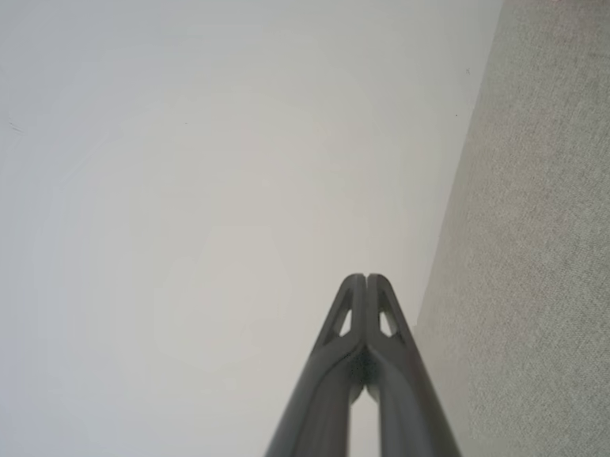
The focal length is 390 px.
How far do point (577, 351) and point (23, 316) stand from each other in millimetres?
831

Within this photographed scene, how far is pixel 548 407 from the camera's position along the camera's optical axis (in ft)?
0.630

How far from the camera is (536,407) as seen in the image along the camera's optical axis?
202 mm

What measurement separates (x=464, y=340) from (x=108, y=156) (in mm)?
546

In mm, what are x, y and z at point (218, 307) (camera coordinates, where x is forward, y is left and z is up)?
(717, 146, -137)

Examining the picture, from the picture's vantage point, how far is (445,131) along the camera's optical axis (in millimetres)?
587

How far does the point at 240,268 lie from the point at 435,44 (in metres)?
0.459

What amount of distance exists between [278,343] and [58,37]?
1.871 feet

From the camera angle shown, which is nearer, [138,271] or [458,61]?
[458,61]

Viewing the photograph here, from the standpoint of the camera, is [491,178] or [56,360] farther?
[56,360]

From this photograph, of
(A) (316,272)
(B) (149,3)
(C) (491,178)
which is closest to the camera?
(C) (491,178)

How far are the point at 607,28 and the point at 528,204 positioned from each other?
10.2cm

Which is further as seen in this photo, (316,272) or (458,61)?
(316,272)

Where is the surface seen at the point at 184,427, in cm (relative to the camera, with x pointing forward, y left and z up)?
(87.0, 24.7, -41.6)

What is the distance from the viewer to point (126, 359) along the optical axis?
0.777m

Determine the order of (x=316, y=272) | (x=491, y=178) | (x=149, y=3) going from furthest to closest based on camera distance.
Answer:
(x=316, y=272) → (x=149, y=3) → (x=491, y=178)

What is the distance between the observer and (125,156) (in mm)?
606

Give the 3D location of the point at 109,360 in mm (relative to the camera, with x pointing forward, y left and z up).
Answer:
(776, 352, -241)

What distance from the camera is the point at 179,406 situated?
0.840 metres

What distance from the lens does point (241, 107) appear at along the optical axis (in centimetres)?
58.5

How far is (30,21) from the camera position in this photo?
52.5 cm

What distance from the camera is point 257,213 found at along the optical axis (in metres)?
0.639

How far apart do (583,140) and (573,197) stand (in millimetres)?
29
